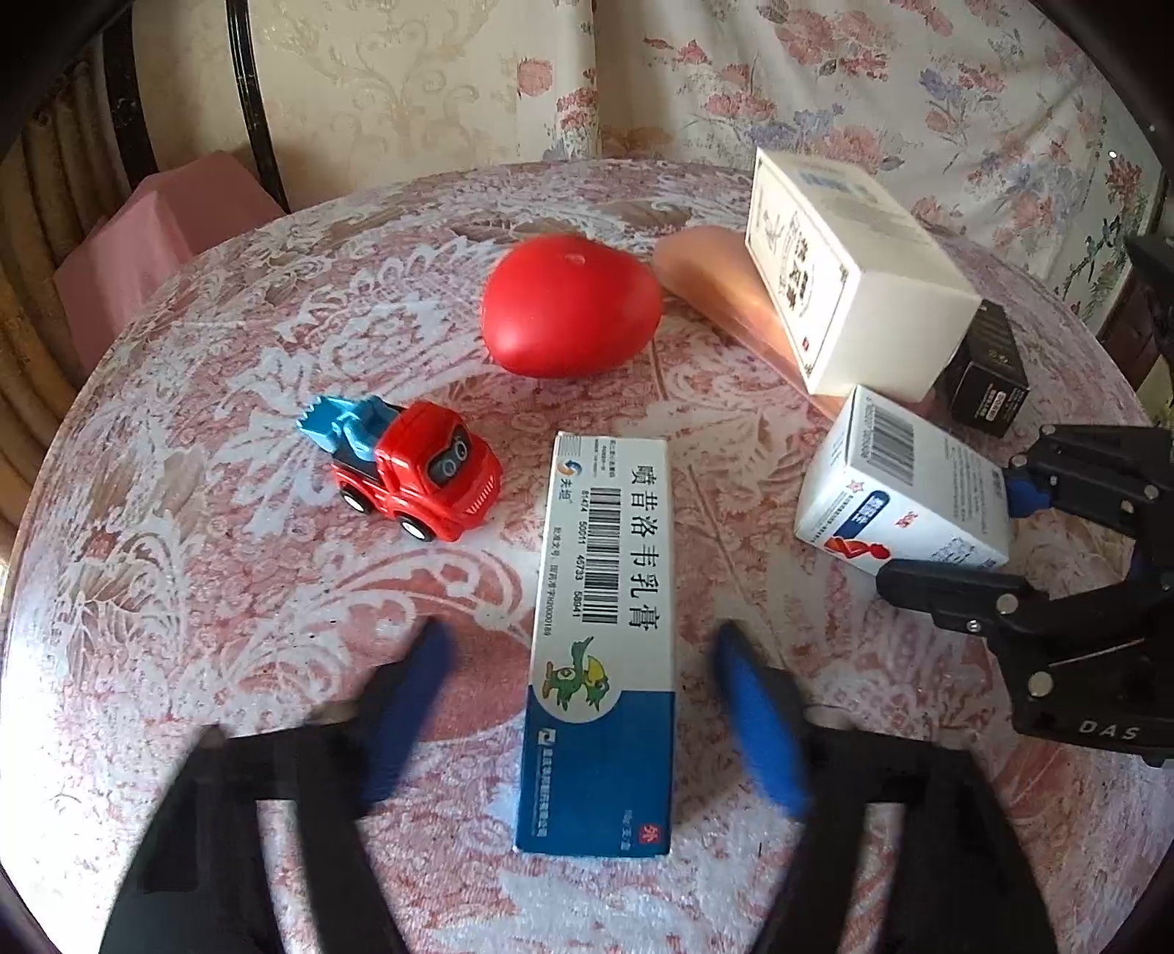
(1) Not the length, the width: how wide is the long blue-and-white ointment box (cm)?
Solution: 3.1 centimetres
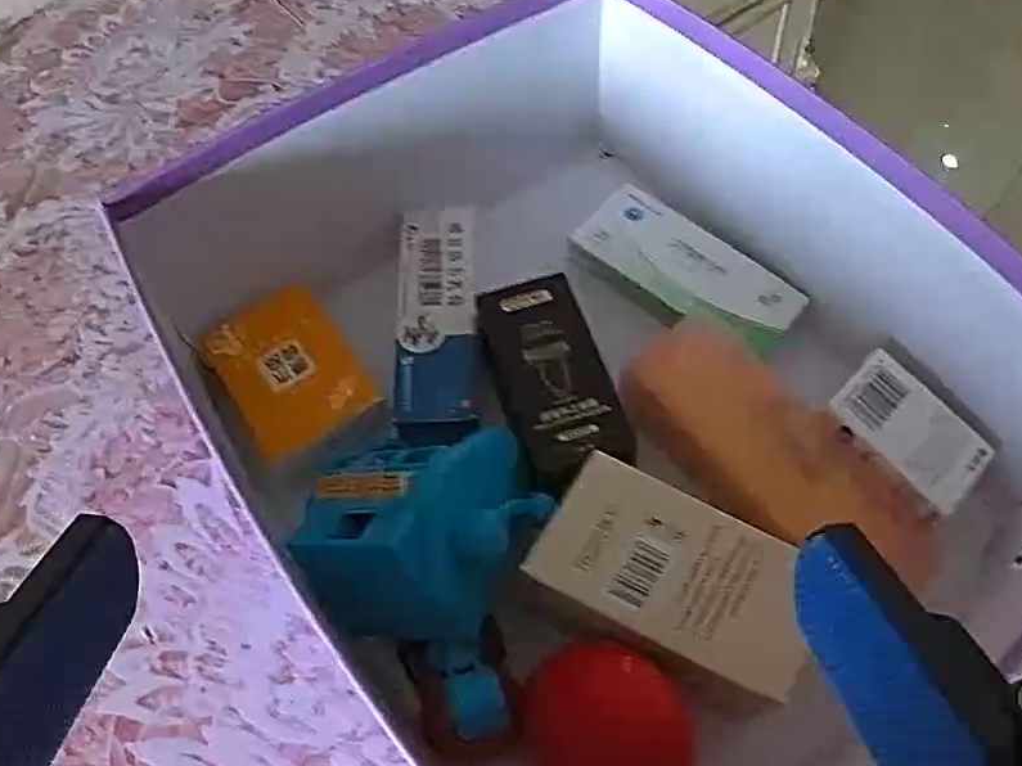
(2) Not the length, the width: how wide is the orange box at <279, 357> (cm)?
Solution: 5.1 centimetres
